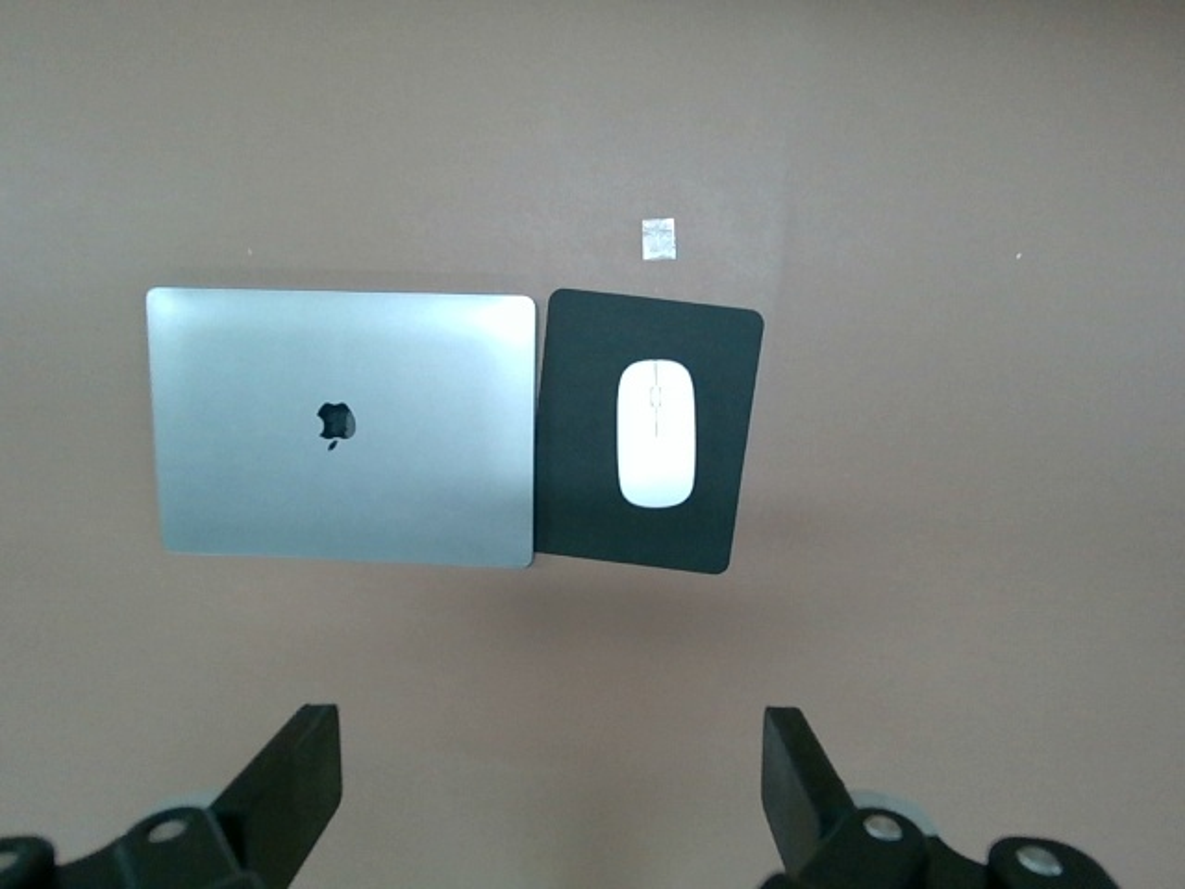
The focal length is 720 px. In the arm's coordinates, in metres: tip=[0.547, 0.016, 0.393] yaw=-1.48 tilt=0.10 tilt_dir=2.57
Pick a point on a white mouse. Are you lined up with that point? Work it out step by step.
White mouse: at (656, 393)
Spot straight below the gripper: (617, 446)
Gap right in the picture ≈ 0.030 m
Gap up in the picture ≈ 0.040 m
Picture right, in the arm's axes = (cos(yaw), sin(yaw)) = (cos(-1.48), sin(-1.48)) = (0.091, -0.996)
Picture up, in the arm's axes = (-sin(yaw), cos(yaw)) = (0.996, 0.091)
Move = gap right × picture right + gap up × picture up = 0.030 × (0.091, -0.996) + 0.040 × (0.996, 0.091) = (0.043, -0.026) m
New position = tip + move = (0.547, 0.016) + (0.043, -0.026) = (0.590, -0.010) m
Distance to move = √(0.043² + (-0.026)²) = 0.050 m
Lined up (within 0.02 m)? 0.050 ≥ 0.02, so no
